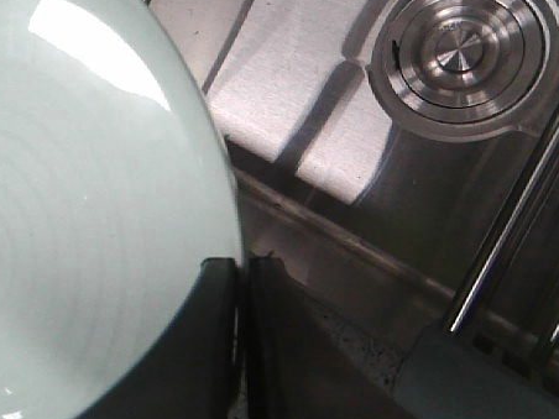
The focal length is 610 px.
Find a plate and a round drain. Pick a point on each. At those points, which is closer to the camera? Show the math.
Plate: pixel (42, 203), depth ≈ 17.0 cm
Round drain: pixel (463, 45), depth ≈ 45.7 cm
Depths: 17.0 < 45.7
Answer: plate
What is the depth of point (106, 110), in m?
0.16
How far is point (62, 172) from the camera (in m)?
0.17
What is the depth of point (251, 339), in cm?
10.0
